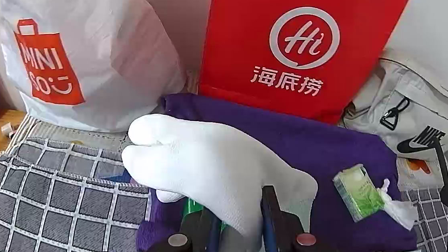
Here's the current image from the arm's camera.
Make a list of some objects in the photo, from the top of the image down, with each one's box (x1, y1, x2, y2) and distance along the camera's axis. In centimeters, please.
red paper bag: [15, 19, 84, 105], 18.9 cm
green tissue pack: [333, 164, 384, 222], 29.7 cm
purple cloth: [136, 189, 184, 252], 20.8 cm

